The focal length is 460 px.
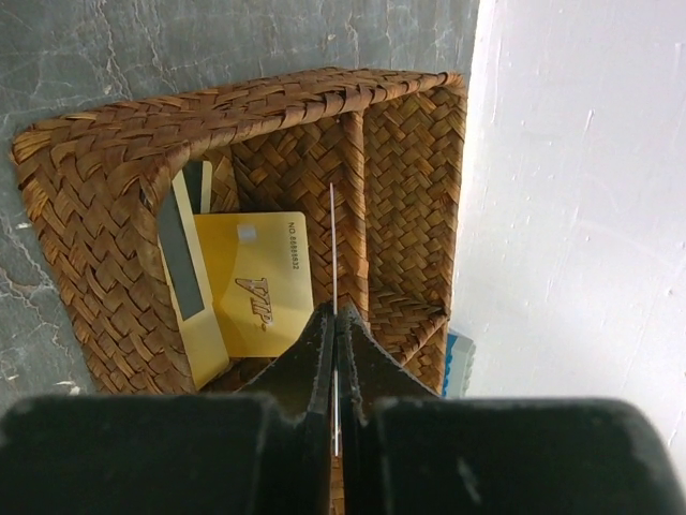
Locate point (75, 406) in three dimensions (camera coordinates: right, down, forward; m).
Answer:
(-0.020, 0.011, 0.034)

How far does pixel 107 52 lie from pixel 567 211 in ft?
1.301

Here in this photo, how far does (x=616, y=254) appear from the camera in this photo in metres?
0.415

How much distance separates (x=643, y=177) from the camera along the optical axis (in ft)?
1.269

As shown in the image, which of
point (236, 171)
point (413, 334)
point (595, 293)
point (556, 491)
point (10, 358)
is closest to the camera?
point (556, 491)

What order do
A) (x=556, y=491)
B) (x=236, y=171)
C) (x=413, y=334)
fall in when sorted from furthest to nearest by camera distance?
(x=413, y=334) > (x=236, y=171) > (x=556, y=491)

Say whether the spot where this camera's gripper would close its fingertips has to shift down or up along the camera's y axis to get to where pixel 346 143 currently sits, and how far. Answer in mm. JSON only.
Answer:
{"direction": "up", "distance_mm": 61}

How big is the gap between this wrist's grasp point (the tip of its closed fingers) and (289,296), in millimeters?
85

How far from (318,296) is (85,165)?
0.407ft

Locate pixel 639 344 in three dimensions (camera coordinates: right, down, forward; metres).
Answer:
(0.272, 0.080, 0.422)

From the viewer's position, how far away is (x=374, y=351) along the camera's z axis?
10.1 cm

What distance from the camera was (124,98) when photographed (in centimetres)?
17.9

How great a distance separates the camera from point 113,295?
0.144 m

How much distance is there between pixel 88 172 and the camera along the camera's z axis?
0.129m

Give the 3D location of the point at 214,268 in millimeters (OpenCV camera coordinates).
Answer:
(-62, 5, 223)

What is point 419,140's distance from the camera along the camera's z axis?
0.874 ft

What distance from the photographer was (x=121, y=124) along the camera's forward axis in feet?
0.490

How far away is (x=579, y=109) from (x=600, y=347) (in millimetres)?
222

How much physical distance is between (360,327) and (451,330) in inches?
17.42

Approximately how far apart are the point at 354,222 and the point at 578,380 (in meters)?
0.383

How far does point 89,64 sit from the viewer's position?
0.544 ft

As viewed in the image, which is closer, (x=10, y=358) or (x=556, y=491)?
(x=556, y=491)

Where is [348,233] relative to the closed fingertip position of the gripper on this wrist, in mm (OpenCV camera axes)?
(5, -28, 50)

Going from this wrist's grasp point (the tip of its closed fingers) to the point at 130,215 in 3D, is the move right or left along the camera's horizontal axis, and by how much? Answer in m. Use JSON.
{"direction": "left", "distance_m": 0.052}

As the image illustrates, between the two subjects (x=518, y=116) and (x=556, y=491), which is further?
(x=518, y=116)

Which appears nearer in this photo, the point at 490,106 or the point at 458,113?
the point at 458,113

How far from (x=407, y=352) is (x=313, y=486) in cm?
21.9
